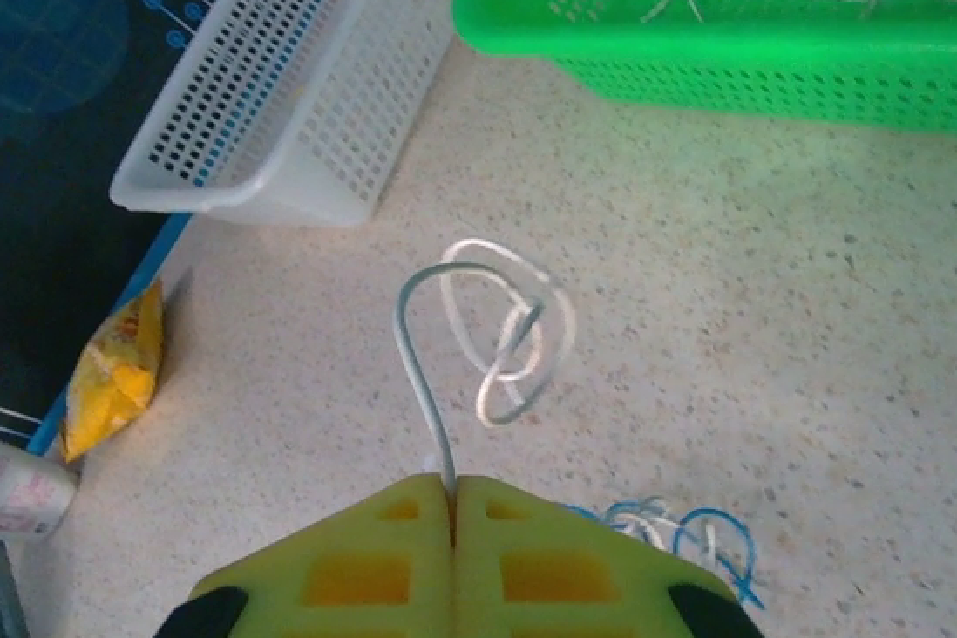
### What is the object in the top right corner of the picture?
A green plastic basket

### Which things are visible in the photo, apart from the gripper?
Two baskets, cords, a yellow packet, a whitish container and a dark mat

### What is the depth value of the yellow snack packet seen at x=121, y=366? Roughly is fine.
Approx. 539 millimeters

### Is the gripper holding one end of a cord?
Yes, the gripper is holding one end of a cord.

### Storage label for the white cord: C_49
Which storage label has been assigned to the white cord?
The white cord has been assigned the storage label C_49.

